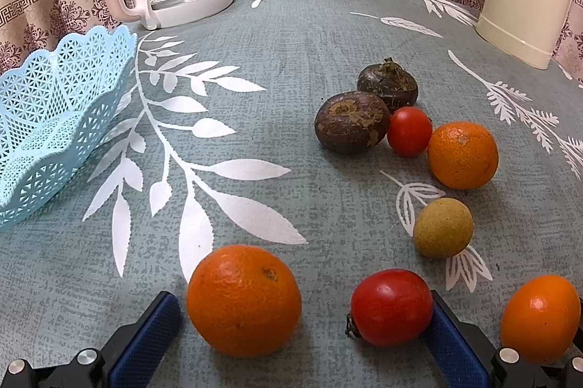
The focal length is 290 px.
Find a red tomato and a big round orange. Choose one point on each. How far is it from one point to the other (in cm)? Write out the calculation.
Red tomato: at (392, 304), depth ≈ 8.7 cm
Big round orange: at (244, 297), depth ≈ 8.3 cm
Gap in the image plane ≈ 4.6 cm
Depth gap = 8.7 − 8.3 = 0.4 cm
Straight-line distance = √(gap in the image plane² + depth gap²) = √(4.6² + 0.4²) = 4.6 cm
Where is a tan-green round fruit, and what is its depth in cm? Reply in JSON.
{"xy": [442, 231], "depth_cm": 10.8}
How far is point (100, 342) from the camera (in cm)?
9.7
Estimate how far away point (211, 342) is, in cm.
8.6
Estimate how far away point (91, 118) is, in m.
0.116
